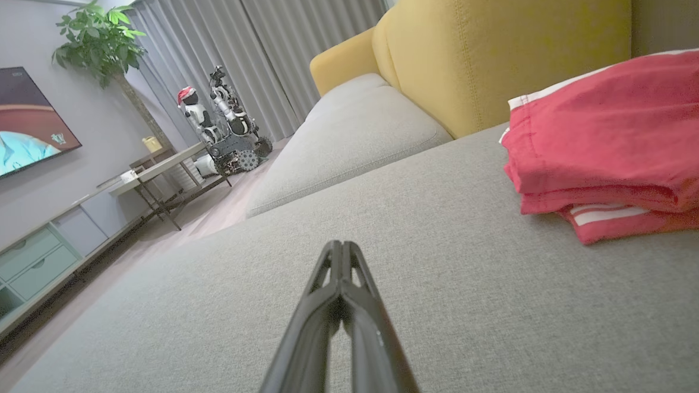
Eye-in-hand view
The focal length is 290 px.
**Find the depth of the curtains seen at column 243, row 41. Measure in inches.**
136.5 inches

**Is the point at column 484, row 294 nearer to the camera than the point at column 350, row 224, or the other way round?**
the point at column 484, row 294

**Work out how far the point at column 257, row 262 is from the camera's viewpoint. Measure in inches.**
14.1 inches

